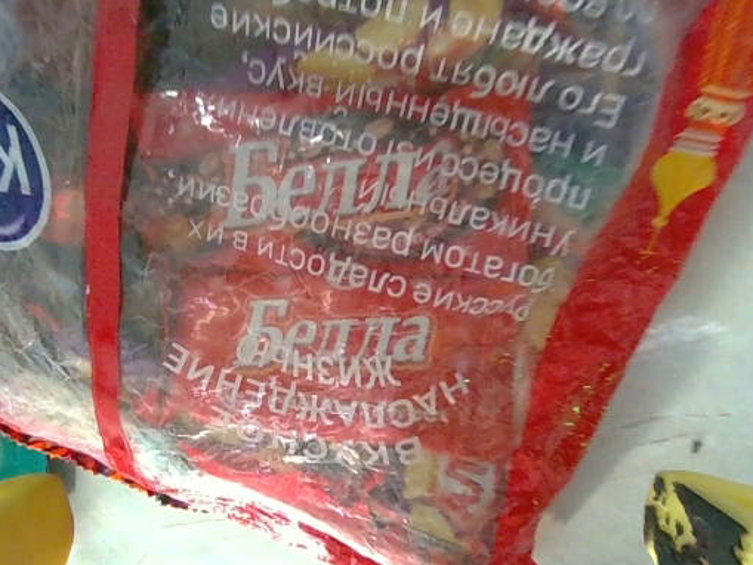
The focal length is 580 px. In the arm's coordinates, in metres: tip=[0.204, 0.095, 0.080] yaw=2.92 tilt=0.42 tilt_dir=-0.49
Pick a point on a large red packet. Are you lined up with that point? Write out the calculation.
Large red packet: at (299, 229)
Going straight down, the gripper lands at: (409, 416)
Gap right in the picture ≈ -0.020 m
Gap up in the picture ≈ 0.038 m
Picture right, in the arm's axes = (cos(yaw), sin(yaw)) = (cos(2.92), sin(2.92)) = (-0.976, 0.220)
Picture up, in the arm's axes = (-sin(yaw), cos(yaw)) = (-0.220, -0.976)
Move = gap right * picture right + gap up * picture up = -0.020 * (-0.976, 0.220) + 0.038 * (-0.220, -0.976) = (0.011, -0.041) m
Target = tip + move = (0.204, 0.095) + (0.011, -0.041) = (0.215, 0.054) m
Length of the move = sqrt(0.011^2 + (-0.041)^2) = 0.042 m
Lined up (within 0.02 m)? 0.042 >= 0.02, so no
